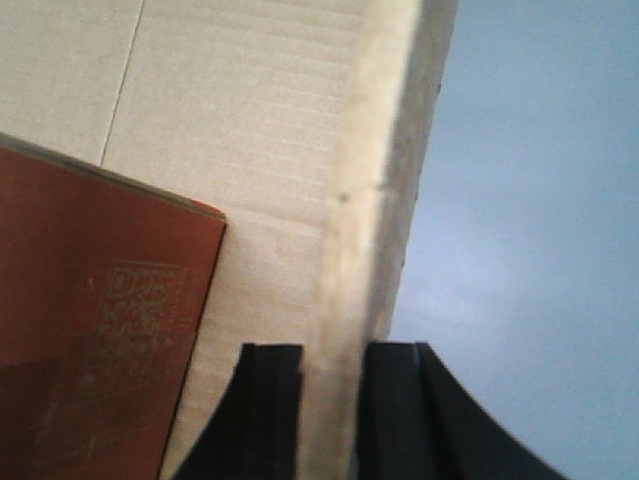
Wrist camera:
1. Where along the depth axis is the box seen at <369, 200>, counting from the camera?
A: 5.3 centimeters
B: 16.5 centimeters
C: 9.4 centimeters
C
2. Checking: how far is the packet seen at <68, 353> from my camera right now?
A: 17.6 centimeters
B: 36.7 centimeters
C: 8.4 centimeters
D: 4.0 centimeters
A
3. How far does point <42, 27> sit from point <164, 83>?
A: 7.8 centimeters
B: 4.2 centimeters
A
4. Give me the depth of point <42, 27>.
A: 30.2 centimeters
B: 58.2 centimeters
A
